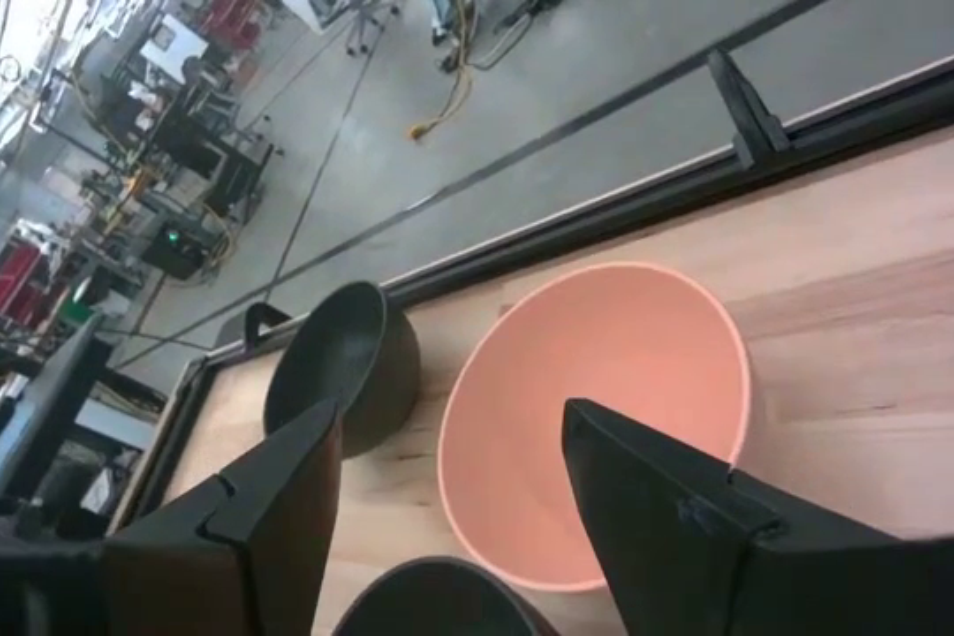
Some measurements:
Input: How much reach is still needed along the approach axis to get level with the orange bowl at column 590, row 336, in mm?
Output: 186
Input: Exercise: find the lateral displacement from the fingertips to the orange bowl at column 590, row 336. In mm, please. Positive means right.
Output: +92
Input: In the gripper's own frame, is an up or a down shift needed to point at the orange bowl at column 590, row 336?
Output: down
